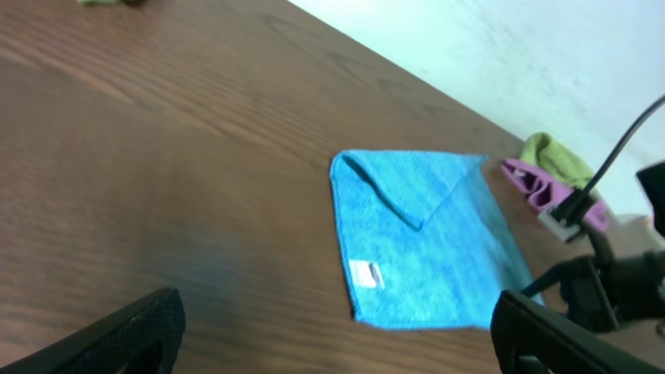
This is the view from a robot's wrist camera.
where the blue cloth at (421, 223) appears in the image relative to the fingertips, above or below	Above.
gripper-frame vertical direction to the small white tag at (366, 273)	Down.
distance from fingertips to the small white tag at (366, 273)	20 centimeters.
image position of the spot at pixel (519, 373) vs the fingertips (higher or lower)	Lower.
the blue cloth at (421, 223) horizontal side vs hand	Right.
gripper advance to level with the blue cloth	25 centimeters.
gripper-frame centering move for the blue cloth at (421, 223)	10 centimeters right and 13 centimeters down.
